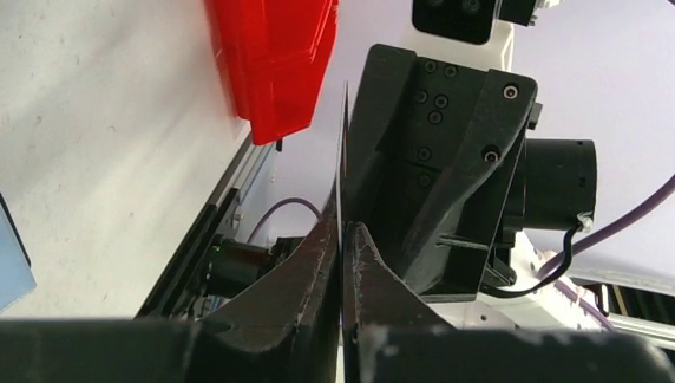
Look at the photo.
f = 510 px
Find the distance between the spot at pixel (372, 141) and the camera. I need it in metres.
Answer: ~0.214 meters
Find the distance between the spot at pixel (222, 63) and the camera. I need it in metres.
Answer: ~0.477 meters
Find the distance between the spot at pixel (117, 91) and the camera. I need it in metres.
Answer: ~0.307 meters
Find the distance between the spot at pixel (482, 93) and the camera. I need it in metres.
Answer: ~0.218 meters
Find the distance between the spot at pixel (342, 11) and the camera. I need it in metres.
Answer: ~0.672 meters
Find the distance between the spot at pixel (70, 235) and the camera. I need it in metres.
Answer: ~0.292 meters
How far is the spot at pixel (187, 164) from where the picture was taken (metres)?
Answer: ~0.450 meters
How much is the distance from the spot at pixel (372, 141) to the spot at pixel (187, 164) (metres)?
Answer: ~0.277 meters
